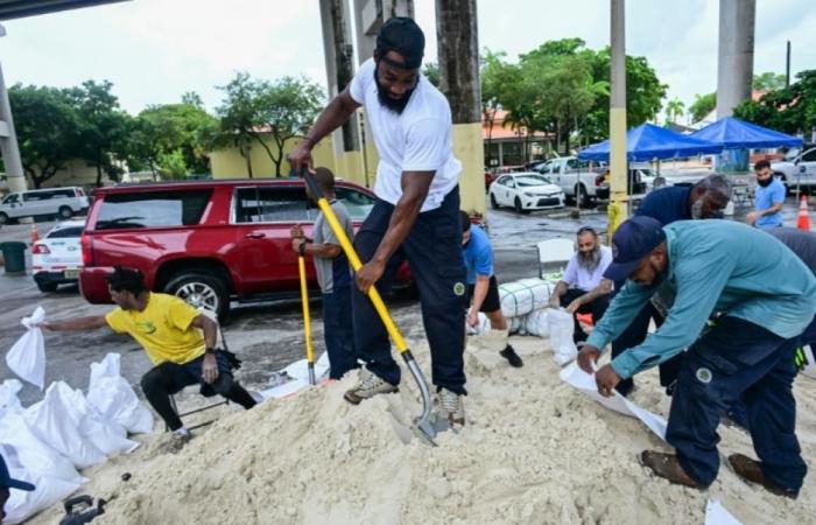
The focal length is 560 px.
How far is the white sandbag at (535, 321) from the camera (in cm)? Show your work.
Endpoints: (543, 308), (543, 338)
Real size ≈ 29.0 cm
Size in the image = 338 − 308 = 30 px
Depth = focal length × real size ÷ size in the image = 560 × 29.0 ÷ 30 = 541.3 cm
